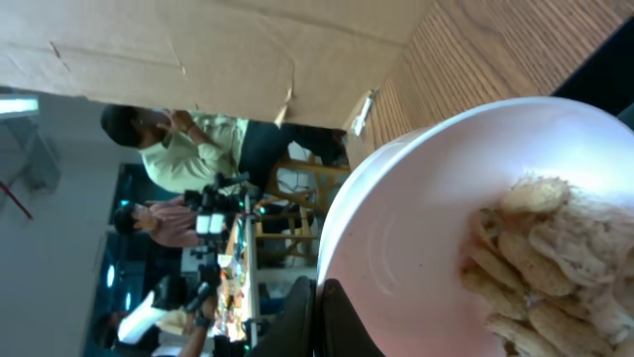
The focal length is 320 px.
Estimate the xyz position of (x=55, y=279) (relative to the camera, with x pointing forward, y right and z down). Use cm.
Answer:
(273.1, -225.4, 85.6)

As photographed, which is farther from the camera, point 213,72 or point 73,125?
point 73,125

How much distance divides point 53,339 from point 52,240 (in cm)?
81.9

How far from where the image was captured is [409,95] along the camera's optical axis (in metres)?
0.366

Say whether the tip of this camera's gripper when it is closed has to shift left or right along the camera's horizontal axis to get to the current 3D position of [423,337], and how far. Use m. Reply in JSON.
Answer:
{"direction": "right", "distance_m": 0.044}

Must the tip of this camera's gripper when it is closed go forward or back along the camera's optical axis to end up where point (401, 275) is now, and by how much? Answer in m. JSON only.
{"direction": "forward", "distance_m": 0.035}

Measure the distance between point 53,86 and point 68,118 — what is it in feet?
12.078

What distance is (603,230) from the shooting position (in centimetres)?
10.9

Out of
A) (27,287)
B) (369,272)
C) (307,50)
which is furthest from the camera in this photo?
(27,287)

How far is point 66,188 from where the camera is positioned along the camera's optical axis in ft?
9.838

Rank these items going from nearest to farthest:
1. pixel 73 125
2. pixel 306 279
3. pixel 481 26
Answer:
1. pixel 306 279
2. pixel 481 26
3. pixel 73 125

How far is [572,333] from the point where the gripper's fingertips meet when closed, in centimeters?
9.7

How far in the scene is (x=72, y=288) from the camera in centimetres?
276.2

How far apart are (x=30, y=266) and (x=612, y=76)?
3.693 metres

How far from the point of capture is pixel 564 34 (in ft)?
0.674

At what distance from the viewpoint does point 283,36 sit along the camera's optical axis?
1.126 ft

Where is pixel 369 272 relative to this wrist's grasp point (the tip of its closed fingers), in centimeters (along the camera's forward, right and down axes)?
(2.8, 2.1, 0.2)

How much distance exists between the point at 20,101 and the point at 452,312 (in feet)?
12.346

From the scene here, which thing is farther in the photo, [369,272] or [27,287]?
[27,287]

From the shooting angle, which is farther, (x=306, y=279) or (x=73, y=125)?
(x=73, y=125)

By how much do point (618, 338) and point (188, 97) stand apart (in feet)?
1.342

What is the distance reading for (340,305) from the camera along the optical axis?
0.242 feet

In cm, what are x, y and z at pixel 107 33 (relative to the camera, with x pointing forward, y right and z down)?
(30.8, -20.4, -14.1)

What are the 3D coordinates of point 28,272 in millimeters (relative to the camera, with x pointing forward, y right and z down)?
(2665, -2430, 776)

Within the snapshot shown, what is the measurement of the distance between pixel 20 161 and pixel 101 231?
93.9 centimetres

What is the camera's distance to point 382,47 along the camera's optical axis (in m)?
0.376

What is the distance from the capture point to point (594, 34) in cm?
18.9
